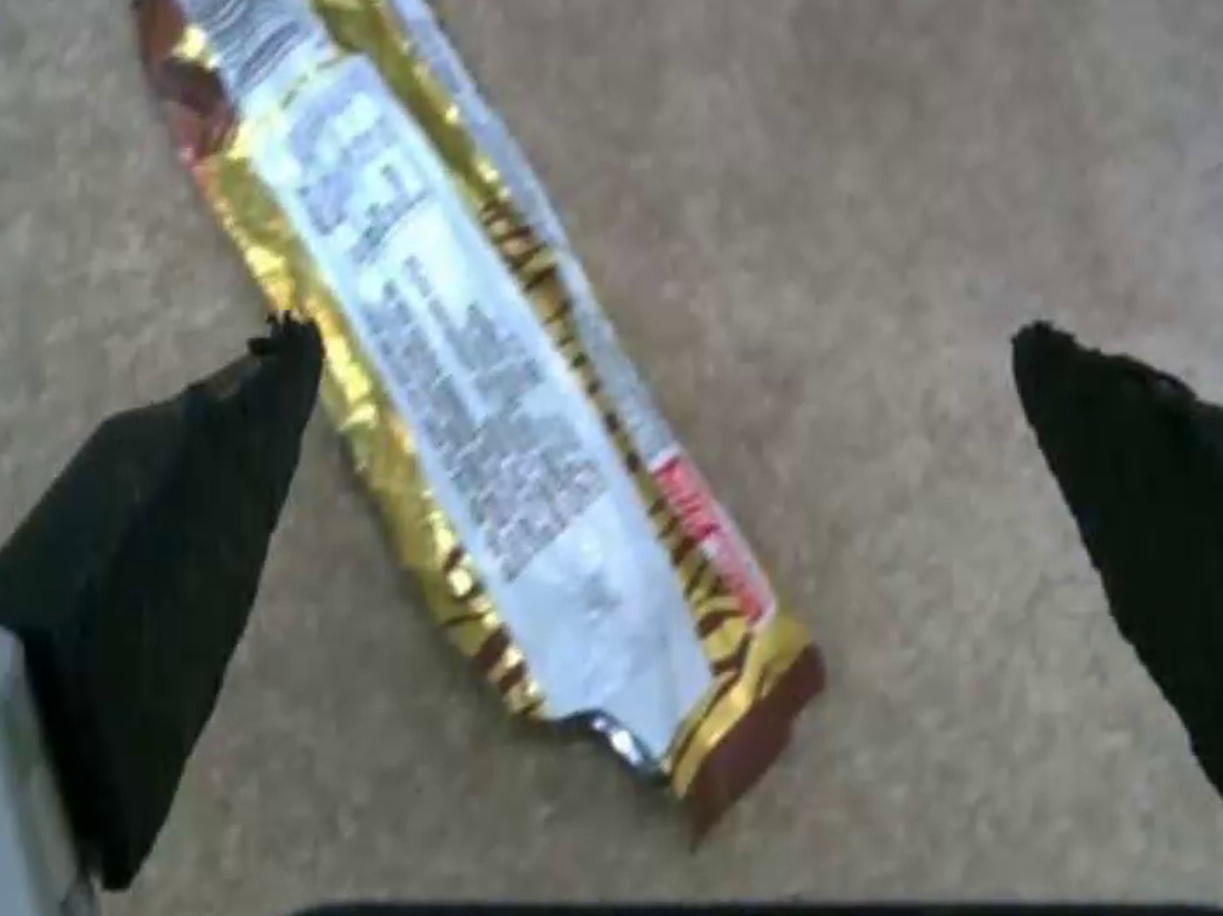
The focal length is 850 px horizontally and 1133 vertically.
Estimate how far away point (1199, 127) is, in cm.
33.2
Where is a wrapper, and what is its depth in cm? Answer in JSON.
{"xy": [462, 335], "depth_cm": 18.6}
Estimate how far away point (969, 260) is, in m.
0.26
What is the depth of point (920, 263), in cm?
25.5
